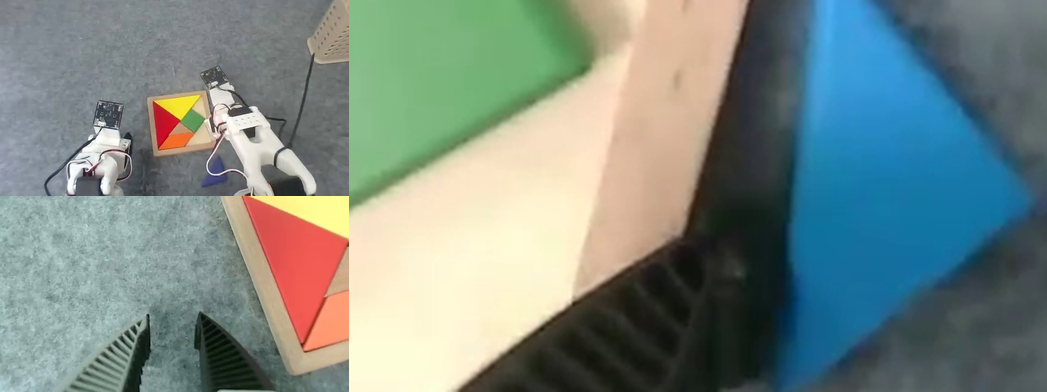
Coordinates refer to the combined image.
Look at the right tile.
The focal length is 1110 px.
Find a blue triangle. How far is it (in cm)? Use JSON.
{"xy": [883, 152], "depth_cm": 11.3}
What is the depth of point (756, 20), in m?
0.12
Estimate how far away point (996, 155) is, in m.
0.11
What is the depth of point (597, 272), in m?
0.11
